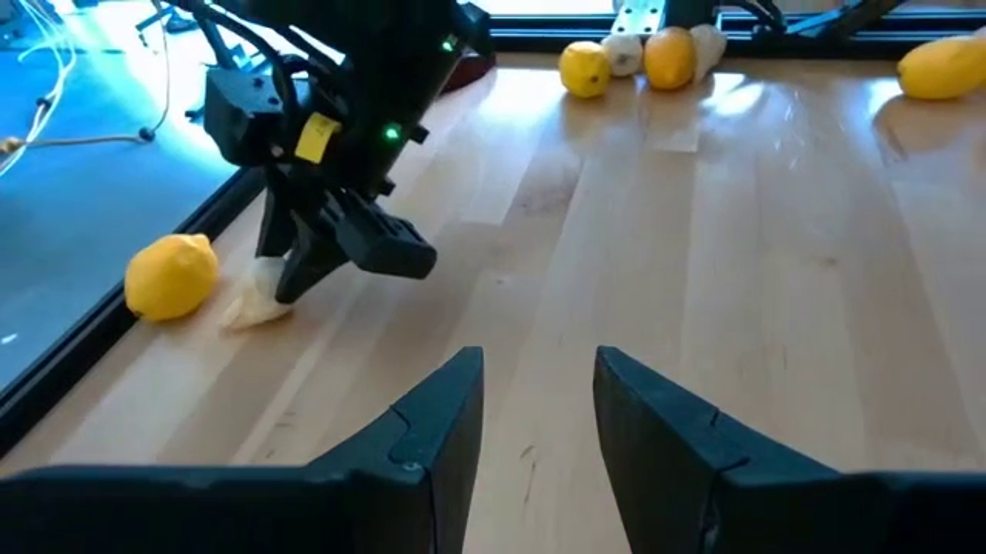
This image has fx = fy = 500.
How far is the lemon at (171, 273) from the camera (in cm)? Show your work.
Actual size ≈ 5.8 cm
Opposite edges: (171, 236), (171, 317)
Size in pixels = 317 − 236 = 81 px
Depth = focal length × actual size / size in pixels = 500 × 5.8 / 81 = 35.8 cm
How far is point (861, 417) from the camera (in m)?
0.260
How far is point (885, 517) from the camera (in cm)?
3.5
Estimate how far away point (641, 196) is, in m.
0.398
